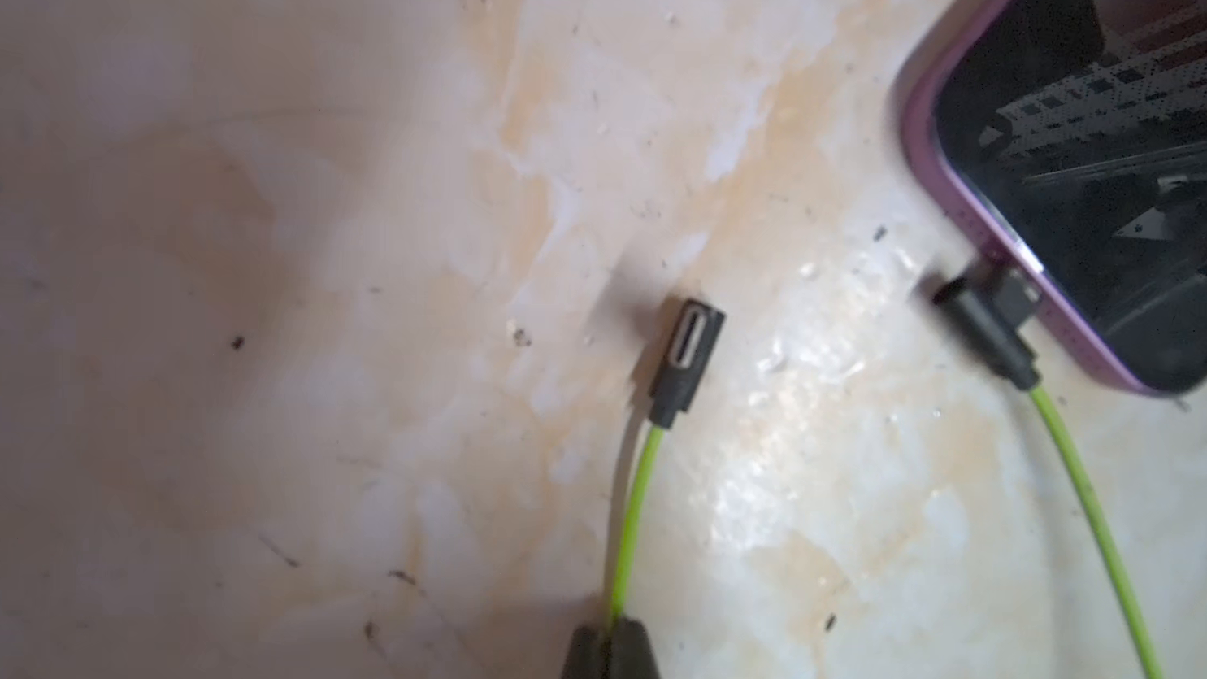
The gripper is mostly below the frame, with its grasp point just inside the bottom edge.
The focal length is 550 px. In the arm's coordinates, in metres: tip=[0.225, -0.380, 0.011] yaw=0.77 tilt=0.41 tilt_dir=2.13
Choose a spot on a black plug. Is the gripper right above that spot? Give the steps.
Black plug: pixel (702, 319)
Going straight down, the gripper lands at: (603, 640)
Offset right in the picture ≈ 0.016 m
Offset up in the picture ≈ 0.054 m
Picture right, in the arm's axes = (cos(yaw), sin(yaw)) = (cos(0.77), sin(0.77)) = (0.718, 0.696)
Picture up, in the arm's axes = (-sin(yaw), cos(yaw)) = (-0.696, 0.718)
Move = offset right × picture right + offset up × picture up = 0.016 × (0.718, 0.696) + 0.054 × (-0.696, 0.718) = (-0.026, 0.050) m
Target = tip + move = (0.225, -0.380) + (-0.026, 0.050) = (0.199, -0.330) m
Length of the move = √((-0.026)² + 0.050²) = 0.056 m
Lined up (within 0.02 m)? 0.056 ≥ 0.02, so no
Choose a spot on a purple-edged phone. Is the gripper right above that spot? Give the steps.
Purple-edged phone: pixel (1141, 116)
Going straight down, the gripper lands at: (603, 640)
Offset right in the picture ≈ 0.089 m
Offset up in the picture ≈ 0.085 m
Picture right, in the arm's axes = (cos(yaw), sin(yaw)) = (cos(0.77), sin(0.77)) = (0.718, 0.696)
Picture up, in the arm's axes = (-sin(yaw), cos(yaw)) = (-0.696, 0.718)
Move = offset right × picture right + offset up × picture up = 0.089 × (0.718, 0.696) + 0.085 × (-0.696, 0.718) = (0.005, 0.123) m
Target = tip + move = (0.225, -0.380) + (0.005, 0.123) = (0.230, -0.257) m
Length of the move = √(0.005² + 0.123²) = 0.123 m
Lined up (within 0.02 m)? 0.123 ≥ 0.02, so no
